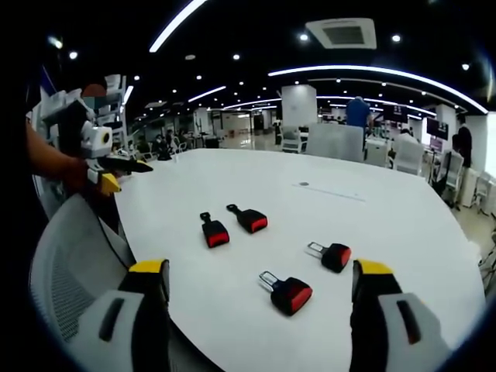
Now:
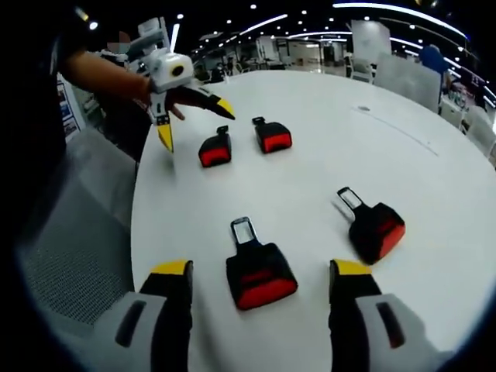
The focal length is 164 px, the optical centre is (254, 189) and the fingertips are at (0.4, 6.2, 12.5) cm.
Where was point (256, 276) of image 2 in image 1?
[292, 292]
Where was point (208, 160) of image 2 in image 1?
[212, 242]
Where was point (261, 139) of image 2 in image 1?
[248, 224]
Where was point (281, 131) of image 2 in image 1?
[259, 216]
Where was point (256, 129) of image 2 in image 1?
[239, 216]
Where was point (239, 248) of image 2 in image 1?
[273, 286]
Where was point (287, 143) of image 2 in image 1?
[265, 224]
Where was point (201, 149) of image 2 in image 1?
[207, 234]
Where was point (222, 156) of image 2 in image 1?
[224, 238]
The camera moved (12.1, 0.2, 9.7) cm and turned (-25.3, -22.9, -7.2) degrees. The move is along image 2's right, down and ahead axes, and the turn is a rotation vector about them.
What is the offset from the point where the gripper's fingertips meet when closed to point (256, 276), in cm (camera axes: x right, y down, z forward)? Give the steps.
Same point in image 1: (292, 292)
Lens distortion: noticeable, but triangulation still works here
With the camera's turn undone = (292, 292) rotated by (25.3, 22.9, 7.2) degrees = (349, 224)
Disparity in x = 349 - 256 = 93 px
Pixels from centre = 349 - 254 = 95 px
Depth = (focal length * move right - pixels from centre * move ahead) / disparity = (164 * 12.1 - 95 * 9.7) / 93 = (1984.4 - 921.5) / 93 = 1062.9 / 93 = 11.4 cm
Right of the camera: about 0.1 cm
Down from the camera: about 6.7 cm
Offset = (right, down, depth) - fingertips = (0.1, 6.7, 11.4) - (0.4, 6.2, 12.5) = (-0.3, 0.5, -1.1) cm
Between the fingers? yes
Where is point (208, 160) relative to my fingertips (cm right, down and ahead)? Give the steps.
Same point in image 1: (212, 242)
Lens distortion: small
With the camera's turn undone = (212, 242) rotated by (25.3, 22.9, 7.2) degrees = (278, 165)
Disparity in x = 278 - 208 = 70 px
Pixels from centre = 278 - 254 = 24 px
Depth = (focal length * move right - pixels from centre * move ahead) / disparity = (164 * 12.1 - 24 * 9.7) / 70 = (1984.4 - 232.8) / 70 = 1751.6 / 70 = 25.0 cm
Right of the camera: about -7.4 cm
Down from the camera: about -4.7 cm
Offset = (right, down, depth) - fingertips = (-7.4, -4.7, 25.0) - (0.4, 6.2, 12.5) = (-7.8, -10.9, 12.5) cm
Between the fingers? no
